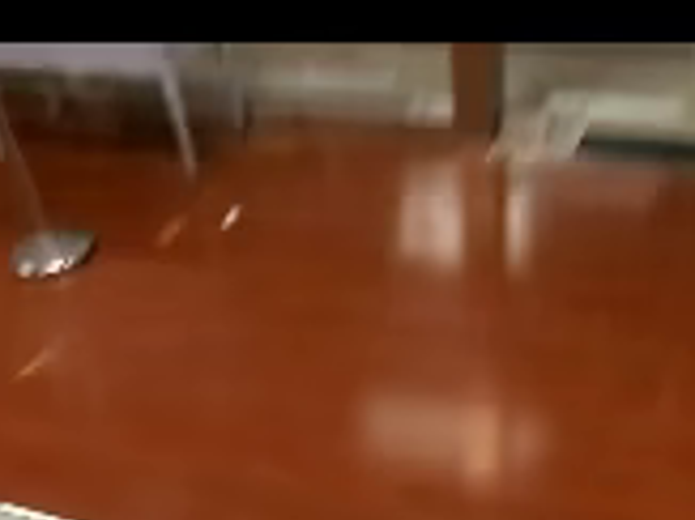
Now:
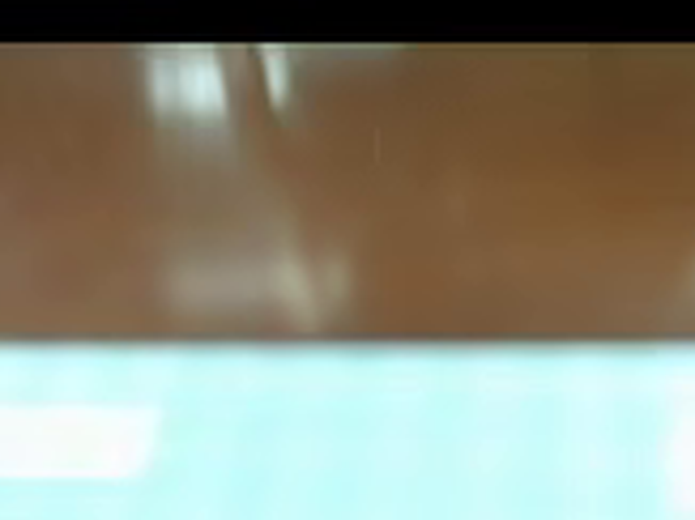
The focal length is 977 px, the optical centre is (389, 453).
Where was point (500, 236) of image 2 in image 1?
out of view
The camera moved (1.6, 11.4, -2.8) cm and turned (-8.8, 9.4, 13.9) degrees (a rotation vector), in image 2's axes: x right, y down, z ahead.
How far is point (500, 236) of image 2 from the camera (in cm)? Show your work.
Same point in image 1: out of view, so can't triangulate
Depth ≈ 85.6 cm
